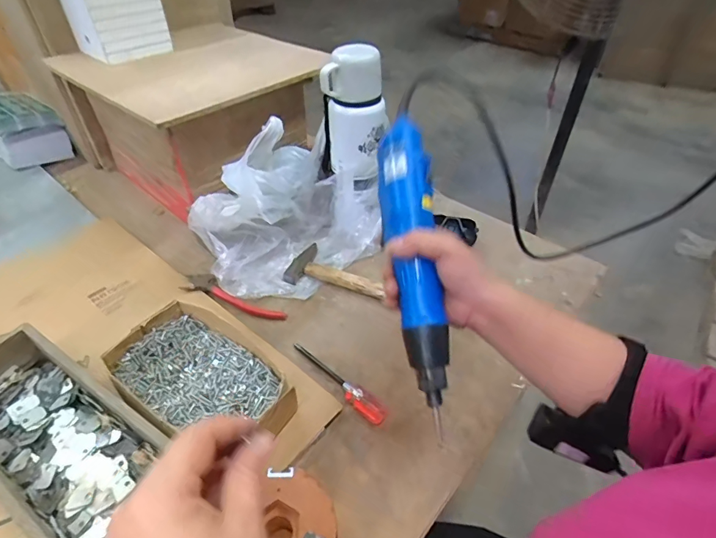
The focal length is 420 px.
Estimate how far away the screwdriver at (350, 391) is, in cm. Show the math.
Edge pixels: (295, 343), (383, 421)
Physical size parallel to the image plane ≈ 12.9 cm
Size in pixels = √((383 − 295)² + (421 − 343)²) = 118 px
Distance from the camera = focal length × physical size ÷ size in pixels = 420 × 12.9 ÷ 118 = 45.9 cm
